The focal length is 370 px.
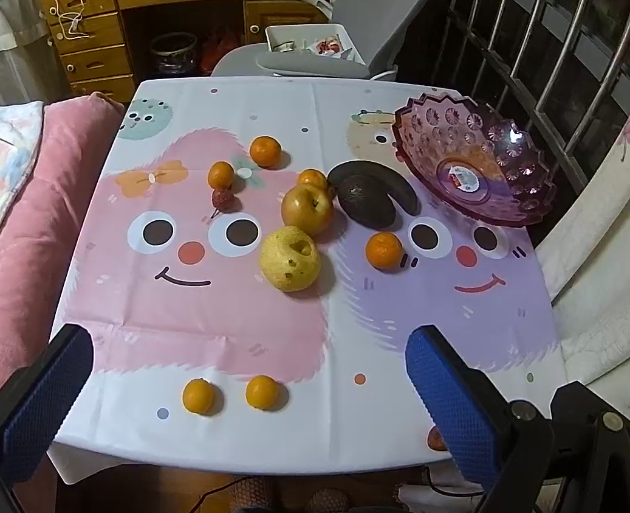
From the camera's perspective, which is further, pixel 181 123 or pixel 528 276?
pixel 181 123

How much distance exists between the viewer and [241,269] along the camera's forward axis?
0.445 meters

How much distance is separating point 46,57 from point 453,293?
1.736 metres

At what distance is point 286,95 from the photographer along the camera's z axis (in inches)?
24.78

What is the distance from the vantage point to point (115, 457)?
0.318 m

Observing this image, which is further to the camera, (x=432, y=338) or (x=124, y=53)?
(x=124, y=53)

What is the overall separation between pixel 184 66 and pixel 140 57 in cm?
21.6

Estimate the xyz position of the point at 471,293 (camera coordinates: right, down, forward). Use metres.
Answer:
(0.206, 0.050, 0.460)

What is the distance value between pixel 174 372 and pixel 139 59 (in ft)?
4.936

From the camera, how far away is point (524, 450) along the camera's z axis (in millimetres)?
66

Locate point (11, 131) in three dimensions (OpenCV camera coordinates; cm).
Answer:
(-76.2, -31.0, 68.0)

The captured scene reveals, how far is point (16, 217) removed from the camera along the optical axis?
0.578 m

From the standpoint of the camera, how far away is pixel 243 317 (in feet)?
1.358

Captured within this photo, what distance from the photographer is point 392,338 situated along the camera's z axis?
42.0cm

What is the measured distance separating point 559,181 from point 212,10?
5.053 ft

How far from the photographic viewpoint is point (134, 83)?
1.346m

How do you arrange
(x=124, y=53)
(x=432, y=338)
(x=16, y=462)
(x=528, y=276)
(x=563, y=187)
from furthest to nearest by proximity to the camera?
(x=124, y=53)
(x=563, y=187)
(x=528, y=276)
(x=432, y=338)
(x=16, y=462)

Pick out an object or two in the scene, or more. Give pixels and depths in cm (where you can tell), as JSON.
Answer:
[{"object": "yellow pear", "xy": [290, 258], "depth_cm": 39.3}, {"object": "purple glass bowl", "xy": [475, 163]}, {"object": "small red fruit", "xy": [222, 199], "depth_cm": 46.8}, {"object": "dark avocado", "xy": [366, 199], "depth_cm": 46.5}, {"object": "grey office chair", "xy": [369, 11], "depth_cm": 79.5}, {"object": "reddish apple", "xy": [307, 209], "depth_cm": 43.5}]
